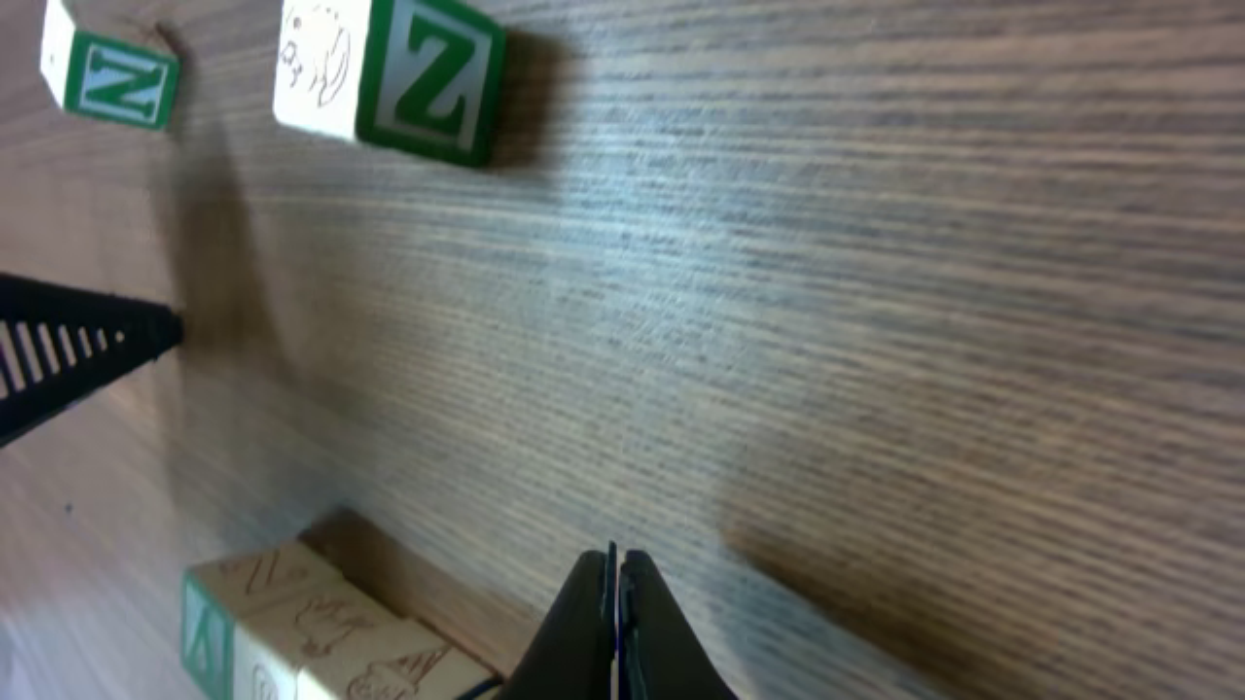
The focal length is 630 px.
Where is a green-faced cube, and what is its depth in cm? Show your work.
Pixel: (391, 65)
Edge pixels: (278, 56), (498, 88)
Apparent size = √((498 - 278)² + (88 - 56)²) = 222 px
Actual size ≈ 4.2 cm
Depth = focal length · actual size / apparent size = 630 · 4.2 / 222 = 11.9 cm
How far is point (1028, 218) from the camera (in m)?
0.079
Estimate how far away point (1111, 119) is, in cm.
7.3
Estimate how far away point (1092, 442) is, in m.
0.076
